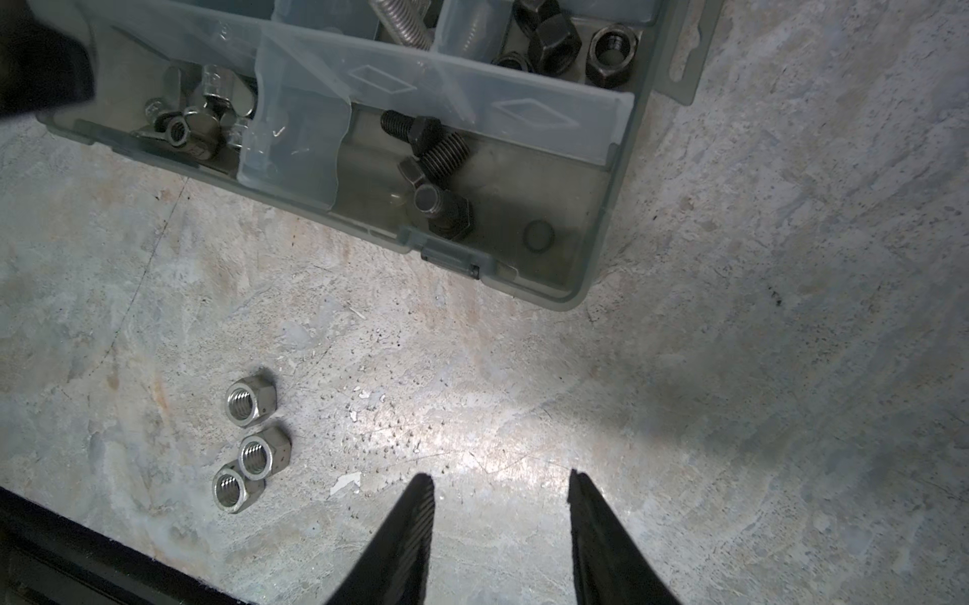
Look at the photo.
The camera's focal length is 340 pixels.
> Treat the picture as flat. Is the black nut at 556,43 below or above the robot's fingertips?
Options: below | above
above
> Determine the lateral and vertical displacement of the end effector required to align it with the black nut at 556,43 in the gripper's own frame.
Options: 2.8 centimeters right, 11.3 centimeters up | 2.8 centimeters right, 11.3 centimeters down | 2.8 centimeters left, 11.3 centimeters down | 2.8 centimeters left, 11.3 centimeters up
2.8 centimeters right, 11.3 centimeters up
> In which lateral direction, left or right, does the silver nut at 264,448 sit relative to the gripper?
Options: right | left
left
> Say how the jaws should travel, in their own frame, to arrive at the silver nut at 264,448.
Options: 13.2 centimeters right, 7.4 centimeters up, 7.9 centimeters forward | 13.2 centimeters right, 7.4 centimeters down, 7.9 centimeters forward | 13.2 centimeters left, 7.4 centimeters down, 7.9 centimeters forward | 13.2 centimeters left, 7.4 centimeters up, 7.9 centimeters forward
13.2 centimeters left, 7.4 centimeters down, 7.9 centimeters forward
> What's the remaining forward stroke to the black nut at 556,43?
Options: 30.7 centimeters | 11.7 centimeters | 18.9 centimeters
11.7 centimeters
